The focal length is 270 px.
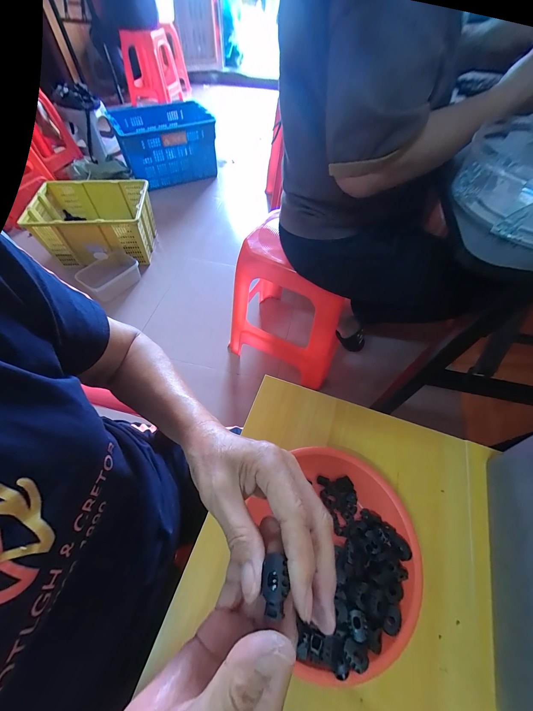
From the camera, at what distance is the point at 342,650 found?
0.240 meters

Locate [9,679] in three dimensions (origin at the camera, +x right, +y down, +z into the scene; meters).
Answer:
(-0.335, 0.421, 0.345)

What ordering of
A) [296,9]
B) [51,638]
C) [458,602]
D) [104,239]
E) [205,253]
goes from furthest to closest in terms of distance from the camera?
[205,253] → [104,239] → [51,638] → [296,9] → [458,602]

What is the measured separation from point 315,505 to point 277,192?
170.7 centimetres

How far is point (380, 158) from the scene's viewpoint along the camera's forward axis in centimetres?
31.9

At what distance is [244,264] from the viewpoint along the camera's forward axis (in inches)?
29.65

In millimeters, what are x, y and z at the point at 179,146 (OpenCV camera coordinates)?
(-524, -1255, 1590)

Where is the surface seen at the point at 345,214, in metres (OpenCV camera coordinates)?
(0.133, -0.239, 0.448)

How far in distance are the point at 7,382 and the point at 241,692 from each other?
21.6 centimetres

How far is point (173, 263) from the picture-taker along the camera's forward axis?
139.6 centimetres

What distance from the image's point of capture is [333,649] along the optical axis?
9.46 inches

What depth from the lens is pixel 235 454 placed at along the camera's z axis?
198 mm

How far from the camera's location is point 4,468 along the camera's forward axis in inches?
6.40

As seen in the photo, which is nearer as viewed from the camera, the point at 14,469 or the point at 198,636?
the point at 14,469

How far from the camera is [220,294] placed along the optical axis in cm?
133.5

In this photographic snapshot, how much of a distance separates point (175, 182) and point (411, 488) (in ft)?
6.493

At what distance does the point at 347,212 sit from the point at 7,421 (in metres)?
0.492

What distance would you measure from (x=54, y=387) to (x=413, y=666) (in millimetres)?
411

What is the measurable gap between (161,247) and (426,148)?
1.376m

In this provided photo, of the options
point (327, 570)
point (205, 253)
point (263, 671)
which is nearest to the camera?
point (263, 671)

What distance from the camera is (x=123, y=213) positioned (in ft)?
4.491

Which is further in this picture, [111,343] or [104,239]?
[104,239]

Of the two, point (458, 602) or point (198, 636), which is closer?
point (198, 636)
